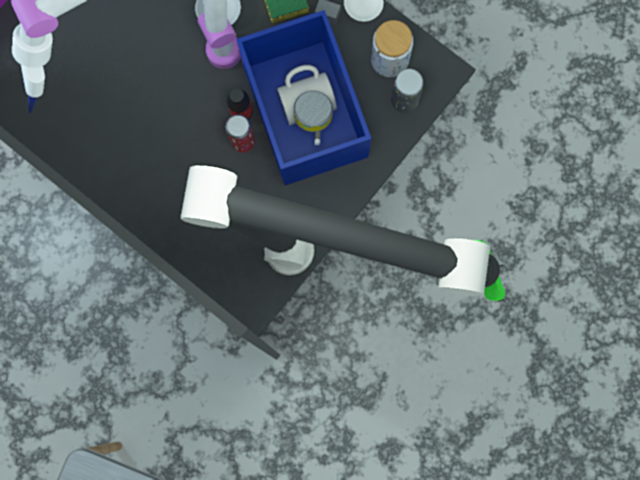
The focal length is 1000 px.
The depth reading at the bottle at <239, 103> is 2.17 metres.
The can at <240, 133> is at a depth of 2.13 metres.
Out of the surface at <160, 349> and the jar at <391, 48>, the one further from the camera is the surface at <160, 349>.
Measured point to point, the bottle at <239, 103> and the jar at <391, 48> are 0.35 metres apart.
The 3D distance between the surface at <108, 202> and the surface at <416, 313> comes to 1.15 metres.
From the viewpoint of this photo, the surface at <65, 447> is 3.00 metres away.
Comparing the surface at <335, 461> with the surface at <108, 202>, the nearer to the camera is the surface at <108, 202>.
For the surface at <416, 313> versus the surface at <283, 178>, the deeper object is the surface at <416, 313>.
